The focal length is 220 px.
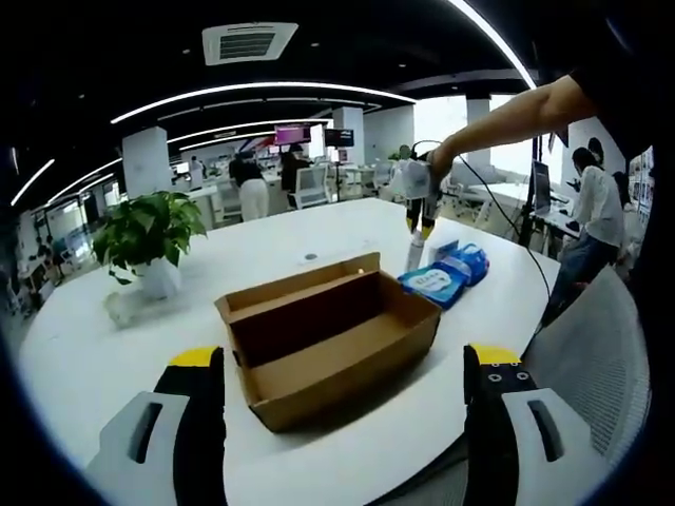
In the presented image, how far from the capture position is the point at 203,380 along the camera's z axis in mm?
67

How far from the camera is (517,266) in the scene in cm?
55.4

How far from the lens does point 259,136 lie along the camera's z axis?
19.698 feet

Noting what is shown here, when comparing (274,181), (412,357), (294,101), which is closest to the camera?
(412,357)

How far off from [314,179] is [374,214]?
200.9cm

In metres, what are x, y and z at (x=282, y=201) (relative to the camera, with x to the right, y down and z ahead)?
(-0.933, -0.725, 3.134)

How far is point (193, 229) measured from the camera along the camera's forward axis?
54.1cm

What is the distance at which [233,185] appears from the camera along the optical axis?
2.618 m

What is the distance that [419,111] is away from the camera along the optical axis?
507.6 centimetres

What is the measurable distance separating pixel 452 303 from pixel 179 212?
2.403 feet

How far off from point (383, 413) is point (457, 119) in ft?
19.593

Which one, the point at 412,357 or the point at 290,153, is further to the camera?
the point at 290,153

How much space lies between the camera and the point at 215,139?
5.172 metres

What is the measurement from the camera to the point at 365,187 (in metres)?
4.475

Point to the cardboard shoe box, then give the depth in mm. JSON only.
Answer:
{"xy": [332, 339], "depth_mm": 375}

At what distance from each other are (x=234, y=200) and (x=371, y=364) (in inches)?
120.15

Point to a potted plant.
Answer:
[148,237]

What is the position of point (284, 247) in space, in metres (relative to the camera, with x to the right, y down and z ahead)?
(-0.215, -0.014, 0.762)

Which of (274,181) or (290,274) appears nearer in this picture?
(290,274)
